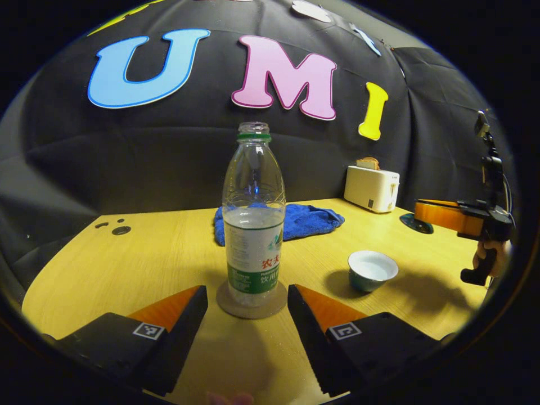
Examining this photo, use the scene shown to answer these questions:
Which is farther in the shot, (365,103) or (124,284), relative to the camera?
(365,103)

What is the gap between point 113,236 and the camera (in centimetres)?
30.1

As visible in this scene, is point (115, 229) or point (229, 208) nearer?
point (229, 208)

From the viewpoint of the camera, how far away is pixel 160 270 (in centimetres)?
23.9

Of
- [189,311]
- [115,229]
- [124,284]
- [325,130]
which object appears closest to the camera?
[189,311]

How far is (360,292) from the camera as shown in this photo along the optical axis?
0.223 m

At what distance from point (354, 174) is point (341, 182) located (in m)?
0.068

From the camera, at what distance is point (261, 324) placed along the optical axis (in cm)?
16.7

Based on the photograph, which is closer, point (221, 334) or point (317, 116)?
point (221, 334)

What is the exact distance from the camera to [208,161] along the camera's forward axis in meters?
0.441

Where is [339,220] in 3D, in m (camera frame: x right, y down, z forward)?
(0.175, 0.049, 0.425)

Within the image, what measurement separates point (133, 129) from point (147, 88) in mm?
127

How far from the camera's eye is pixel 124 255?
0.251m

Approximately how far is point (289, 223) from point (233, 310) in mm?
280

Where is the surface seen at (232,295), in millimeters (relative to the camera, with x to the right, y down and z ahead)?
(-45, 137, 200)

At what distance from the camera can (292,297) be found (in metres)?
0.139

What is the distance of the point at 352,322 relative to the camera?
0.250 ft

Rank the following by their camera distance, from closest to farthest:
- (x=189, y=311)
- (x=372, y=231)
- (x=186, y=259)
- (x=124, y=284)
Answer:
(x=189, y=311) → (x=124, y=284) → (x=186, y=259) → (x=372, y=231)

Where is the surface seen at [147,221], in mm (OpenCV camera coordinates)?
(-329, 60, 404)

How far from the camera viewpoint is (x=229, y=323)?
165 millimetres

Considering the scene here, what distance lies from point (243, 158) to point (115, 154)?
41.2cm

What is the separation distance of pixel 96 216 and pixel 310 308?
612 millimetres

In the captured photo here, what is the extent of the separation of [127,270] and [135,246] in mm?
90
